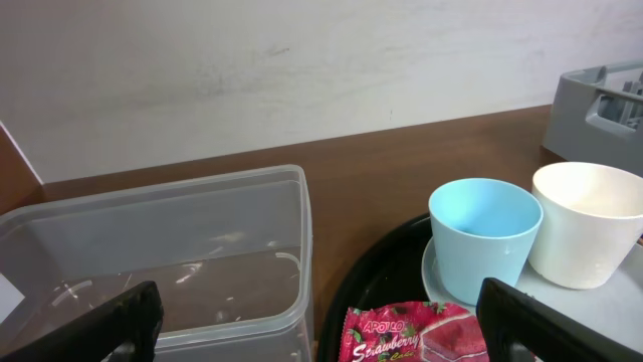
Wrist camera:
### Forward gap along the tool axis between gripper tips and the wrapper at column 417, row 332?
Ignoring sideways offset, the wrapper at column 417, row 332 is ahead of the fingertips along the gripper's pointing direction by 9.1 centimeters.

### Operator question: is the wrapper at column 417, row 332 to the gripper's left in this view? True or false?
false

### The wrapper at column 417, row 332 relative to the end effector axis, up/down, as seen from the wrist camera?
Seen from the wrist camera, the wrapper at column 417, row 332 sits off the gripper axis vertically, at 12.7 centimeters down.

